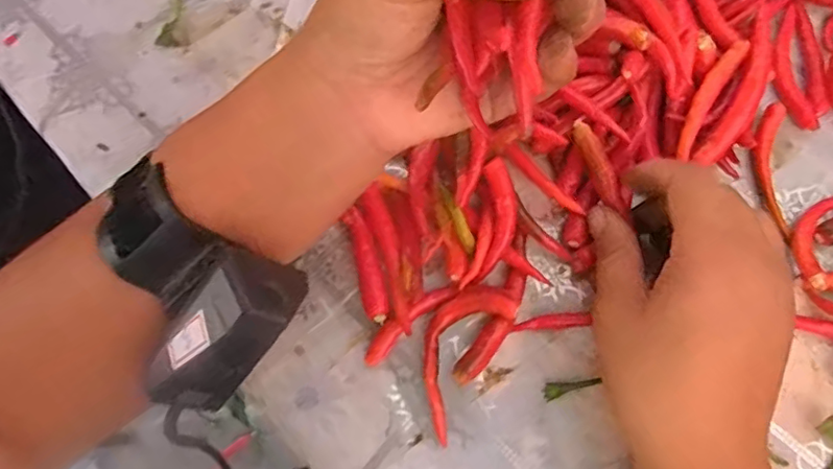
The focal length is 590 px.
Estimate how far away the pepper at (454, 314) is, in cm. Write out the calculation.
Edges: (511, 297), (435, 437)
Physical size ≈ 7.2 cm
Apparent size = sqrt((511 - 435)^2 + (437 - 297)^2) = 159 px
Depth = focal length * physical size / apparent size = 590 * 7.2 / 159 = 26.7 cm
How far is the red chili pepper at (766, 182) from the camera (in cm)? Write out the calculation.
Edges: (780, 103), (784, 240)
Physical size ≈ 7.0 cm
Apparent size = sqrt((784 - 780)^2 + (240 - 103)^2) = 137 px
Depth = focal length * physical size / apparent size = 590 * 7.0 / 137 = 30.1 cm
